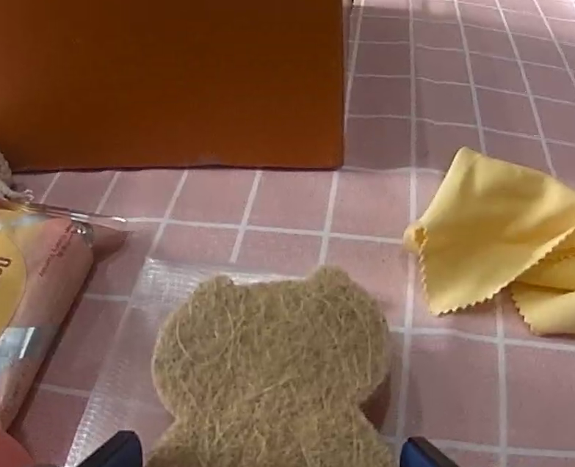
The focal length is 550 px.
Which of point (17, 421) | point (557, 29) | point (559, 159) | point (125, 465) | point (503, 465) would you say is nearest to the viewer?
point (125, 465)

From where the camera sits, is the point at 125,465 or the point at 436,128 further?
the point at 436,128

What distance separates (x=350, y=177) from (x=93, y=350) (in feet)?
0.481

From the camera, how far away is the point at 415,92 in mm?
323

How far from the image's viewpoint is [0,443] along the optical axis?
155 mm

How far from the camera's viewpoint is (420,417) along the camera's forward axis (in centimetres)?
18.6

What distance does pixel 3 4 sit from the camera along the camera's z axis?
0.215m

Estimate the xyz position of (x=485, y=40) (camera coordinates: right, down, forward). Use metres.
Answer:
(0.144, -0.147, 0.373)

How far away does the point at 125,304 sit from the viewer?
0.227 m

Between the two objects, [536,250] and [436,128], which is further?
[436,128]

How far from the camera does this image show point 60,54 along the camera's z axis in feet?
0.776

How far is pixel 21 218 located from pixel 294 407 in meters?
0.178

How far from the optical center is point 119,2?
21.5cm

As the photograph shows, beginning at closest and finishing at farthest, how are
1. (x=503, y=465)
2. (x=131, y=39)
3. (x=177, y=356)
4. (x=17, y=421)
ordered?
(x=177, y=356)
(x=503, y=465)
(x=17, y=421)
(x=131, y=39)

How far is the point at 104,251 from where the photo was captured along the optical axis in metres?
0.248

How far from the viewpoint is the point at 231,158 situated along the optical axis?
27.7 centimetres

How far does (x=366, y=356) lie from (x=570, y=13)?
42.8cm

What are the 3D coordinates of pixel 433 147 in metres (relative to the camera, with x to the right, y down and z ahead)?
(0.078, -0.047, 0.286)

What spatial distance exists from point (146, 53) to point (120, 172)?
78 millimetres

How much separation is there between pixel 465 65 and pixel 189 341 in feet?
0.951

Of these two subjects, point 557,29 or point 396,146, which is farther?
point 557,29

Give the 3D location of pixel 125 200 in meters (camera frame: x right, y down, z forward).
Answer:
(-0.082, -0.018, 0.273)
